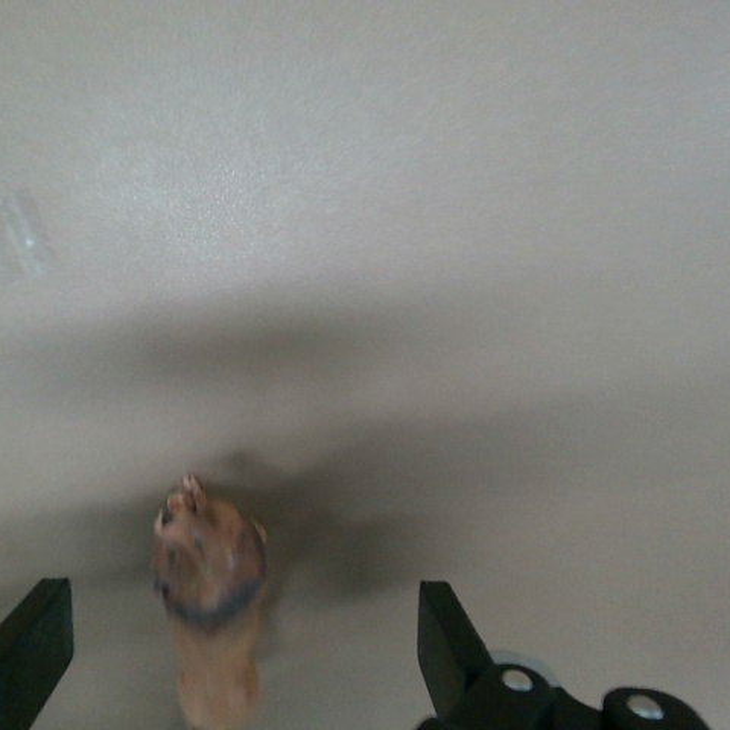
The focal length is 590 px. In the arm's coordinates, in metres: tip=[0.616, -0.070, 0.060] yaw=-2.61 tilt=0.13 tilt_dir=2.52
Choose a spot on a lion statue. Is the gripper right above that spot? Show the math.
Lion statue: pixel (207, 603)
Where the gripper would land: (247, 586)
Error right in the picture ~ -0.012 m
Error up in the picture ~ -0.002 m
Picture right, in the arm's axes = (cos(yaw), sin(yaw)) = (cos(-2.61), sin(-2.61)) = (-0.862, -0.507)
Picture up, in the arm's axes = (-sin(yaw), cos(yaw)) = (0.507, -0.862)
Move = error right * picture right + error up * picture up = -0.012 * (-0.862, -0.507) + (-0.002) * (0.507, -0.862) = (0.009, 0.008) m
New position = tip + move = (0.616, -0.070) + (0.009, 0.008) = (0.625, -0.062) m
Length of the move = sqrt(0.009**2 + 0.008**2) = 0.012 m
Lined up (within 0.02 m)? 0.012 < 0.02, so yes
